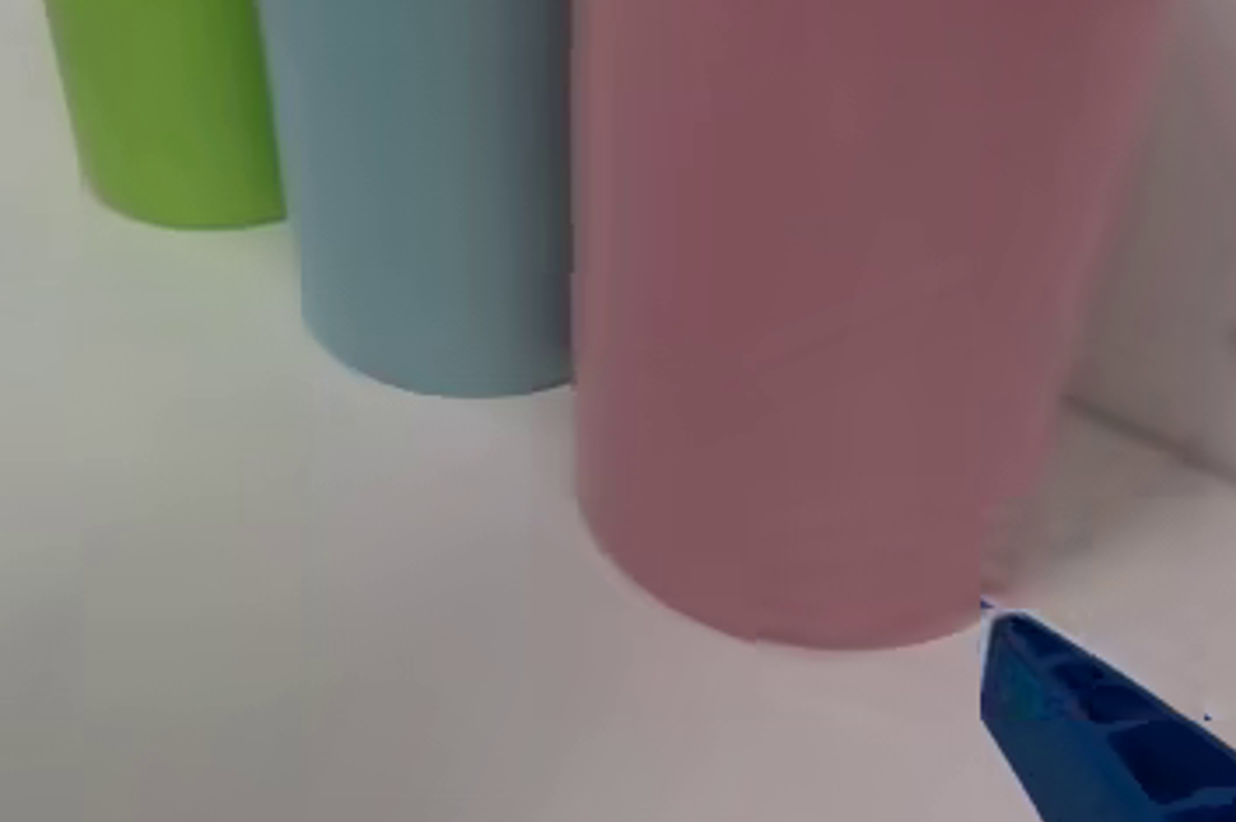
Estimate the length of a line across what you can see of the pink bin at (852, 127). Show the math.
Real size ~ 14.0 cm
Edges: (575, 204), (1111, 204)
Size in pixels = 1111 - 575 = 536 px
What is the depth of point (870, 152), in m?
0.318
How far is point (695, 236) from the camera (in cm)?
35.2
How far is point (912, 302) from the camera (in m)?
0.341
